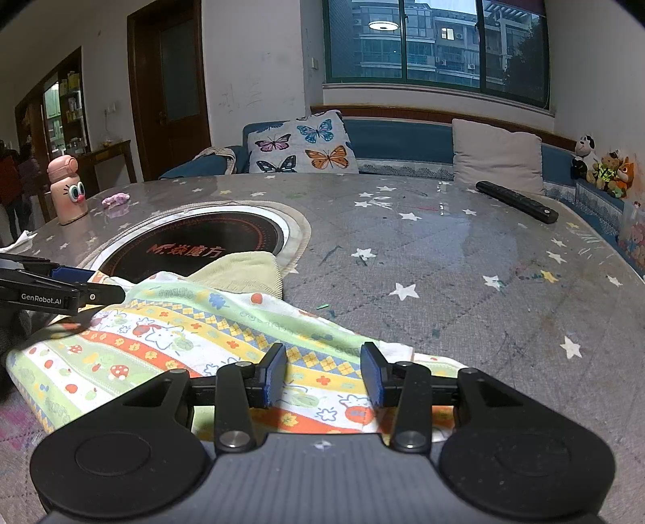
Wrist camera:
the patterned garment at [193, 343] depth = 16.2 cm.
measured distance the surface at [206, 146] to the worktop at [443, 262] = 233.1 cm.
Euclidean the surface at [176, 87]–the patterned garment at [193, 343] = 290.6 cm.
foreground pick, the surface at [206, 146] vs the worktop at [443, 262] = The worktop at [443, 262].
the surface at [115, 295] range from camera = 21.2 cm.
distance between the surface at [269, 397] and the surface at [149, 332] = 12.1 cm.
